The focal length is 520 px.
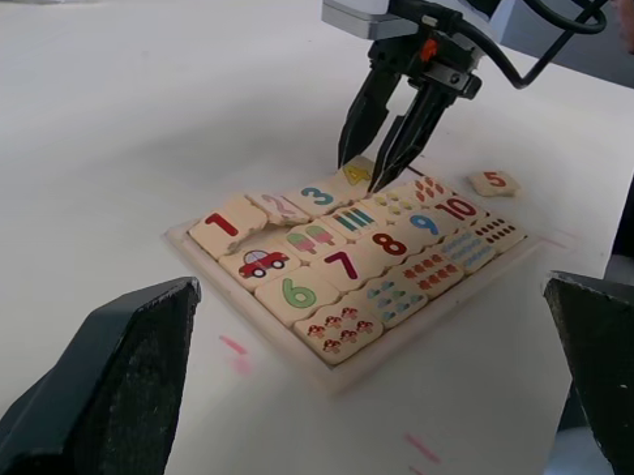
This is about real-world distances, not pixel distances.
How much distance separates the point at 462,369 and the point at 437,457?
0.161 feet

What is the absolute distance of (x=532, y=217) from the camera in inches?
14.16

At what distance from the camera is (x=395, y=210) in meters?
0.33

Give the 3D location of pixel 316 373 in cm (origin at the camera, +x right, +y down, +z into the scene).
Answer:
(0.0, 5.8, 21.8)

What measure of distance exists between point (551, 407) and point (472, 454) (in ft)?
0.17

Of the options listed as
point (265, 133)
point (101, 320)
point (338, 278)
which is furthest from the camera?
point (265, 133)

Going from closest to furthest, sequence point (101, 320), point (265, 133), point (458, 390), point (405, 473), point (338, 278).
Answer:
1. point (101, 320)
2. point (405, 473)
3. point (458, 390)
4. point (338, 278)
5. point (265, 133)

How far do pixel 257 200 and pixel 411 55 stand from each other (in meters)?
0.12

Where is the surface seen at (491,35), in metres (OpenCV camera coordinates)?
(0.102, -0.118, 0.295)

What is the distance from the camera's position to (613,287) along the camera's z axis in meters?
0.09

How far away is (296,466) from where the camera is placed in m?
0.18

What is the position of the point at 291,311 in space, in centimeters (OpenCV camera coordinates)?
(-1.2, 3.5, 24.2)

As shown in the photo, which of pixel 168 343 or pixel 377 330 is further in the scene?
pixel 377 330

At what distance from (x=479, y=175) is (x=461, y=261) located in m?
0.12

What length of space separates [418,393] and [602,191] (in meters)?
0.29

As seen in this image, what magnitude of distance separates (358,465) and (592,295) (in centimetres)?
13.0

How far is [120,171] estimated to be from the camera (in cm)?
31.3

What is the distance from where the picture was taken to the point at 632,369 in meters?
0.07

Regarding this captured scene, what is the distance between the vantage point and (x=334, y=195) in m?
0.33

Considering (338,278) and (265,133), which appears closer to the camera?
(338,278)

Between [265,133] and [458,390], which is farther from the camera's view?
[265,133]

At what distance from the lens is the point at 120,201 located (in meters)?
0.29

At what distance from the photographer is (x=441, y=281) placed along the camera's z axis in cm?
27.9
